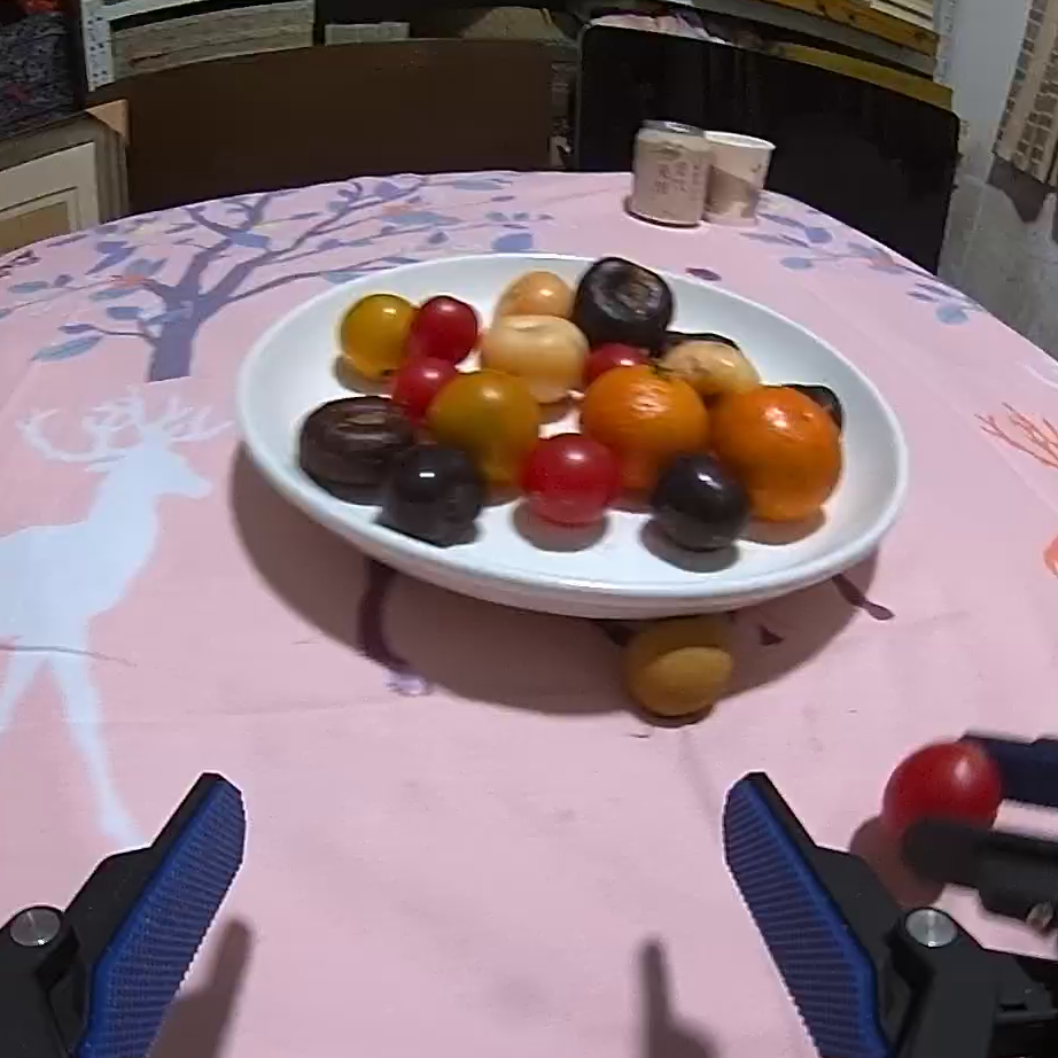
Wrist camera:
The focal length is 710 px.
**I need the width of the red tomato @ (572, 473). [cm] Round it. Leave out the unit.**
3

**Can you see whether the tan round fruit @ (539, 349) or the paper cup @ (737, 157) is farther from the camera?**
paper cup

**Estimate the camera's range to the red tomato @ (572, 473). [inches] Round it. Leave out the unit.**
8

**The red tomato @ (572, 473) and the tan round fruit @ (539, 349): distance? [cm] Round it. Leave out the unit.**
8

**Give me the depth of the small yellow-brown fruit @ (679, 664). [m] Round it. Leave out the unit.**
0.18

